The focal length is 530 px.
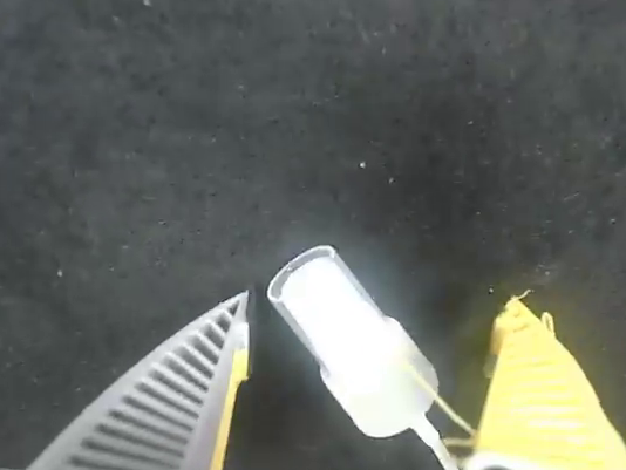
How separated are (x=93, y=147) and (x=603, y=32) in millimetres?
107

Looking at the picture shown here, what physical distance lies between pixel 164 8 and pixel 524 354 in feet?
0.32

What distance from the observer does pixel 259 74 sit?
0.11m

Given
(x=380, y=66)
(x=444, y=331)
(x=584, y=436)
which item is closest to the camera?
(x=584, y=436)

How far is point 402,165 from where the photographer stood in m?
0.12

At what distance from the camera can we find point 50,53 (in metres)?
0.10

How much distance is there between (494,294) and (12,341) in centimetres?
11.5

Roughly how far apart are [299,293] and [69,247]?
2.04 inches

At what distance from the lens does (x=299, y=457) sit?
0.476 ft

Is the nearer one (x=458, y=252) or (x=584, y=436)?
(x=584, y=436)

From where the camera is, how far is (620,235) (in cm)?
12.7

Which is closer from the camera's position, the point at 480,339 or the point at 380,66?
the point at 380,66

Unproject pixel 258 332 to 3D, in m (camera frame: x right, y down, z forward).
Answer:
(-0.013, 0.024, 0.131)

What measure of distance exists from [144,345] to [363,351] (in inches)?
2.07

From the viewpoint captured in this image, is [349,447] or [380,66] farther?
[349,447]

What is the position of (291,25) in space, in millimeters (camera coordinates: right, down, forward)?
(-4, -41, 105)

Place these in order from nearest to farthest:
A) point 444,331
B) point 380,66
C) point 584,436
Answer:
1. point 584,436
2. point 380,66
3. point 444,331

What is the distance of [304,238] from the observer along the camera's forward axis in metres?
0.12

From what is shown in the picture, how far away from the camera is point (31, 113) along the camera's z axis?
0.11m

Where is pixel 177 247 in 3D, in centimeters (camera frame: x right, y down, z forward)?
(-3.1, 0.3, 12.0)

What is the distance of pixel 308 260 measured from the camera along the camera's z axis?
0.399 ft

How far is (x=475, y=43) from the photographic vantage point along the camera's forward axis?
4.21 inches

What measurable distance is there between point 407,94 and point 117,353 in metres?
0.09
